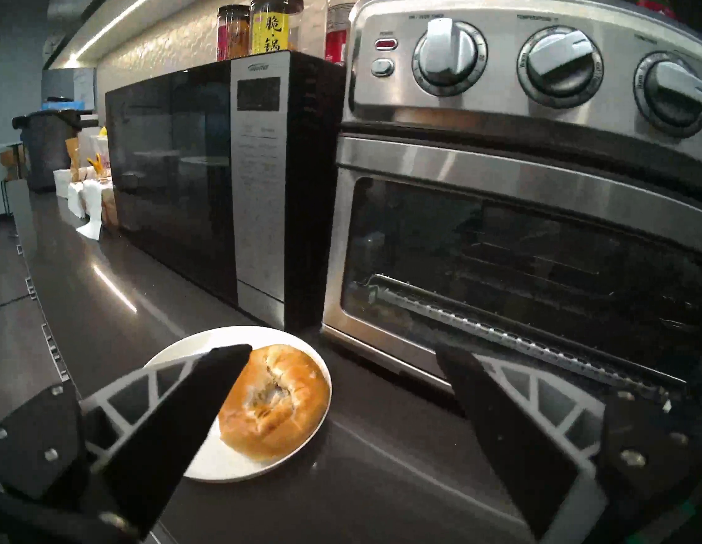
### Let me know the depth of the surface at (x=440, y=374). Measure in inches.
10.1 in.

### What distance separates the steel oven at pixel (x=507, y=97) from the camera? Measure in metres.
0.173 m.

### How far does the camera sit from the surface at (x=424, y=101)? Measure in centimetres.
20.1 cm.

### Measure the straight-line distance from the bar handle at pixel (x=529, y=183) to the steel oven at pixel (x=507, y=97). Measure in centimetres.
5.6 cm.

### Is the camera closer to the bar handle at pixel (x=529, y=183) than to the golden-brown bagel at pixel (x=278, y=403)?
Yes.

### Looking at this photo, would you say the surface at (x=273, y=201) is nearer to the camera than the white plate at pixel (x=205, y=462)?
No.

